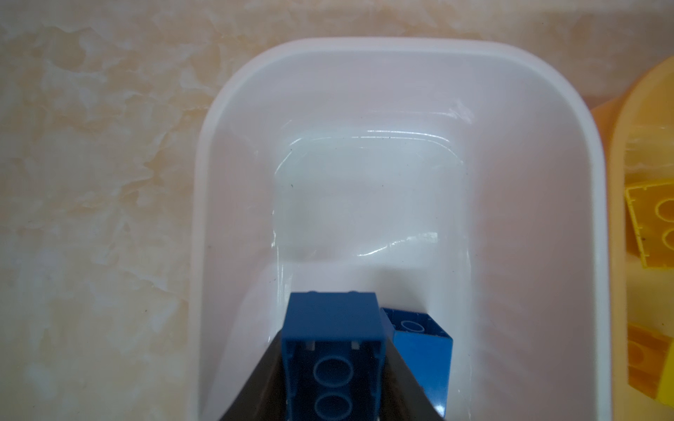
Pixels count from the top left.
[request] In the wrist-mounted camera's picture, how far above or below the tool's aim does the blue lego at (333, 320) appear?
[reply] up 2 cm
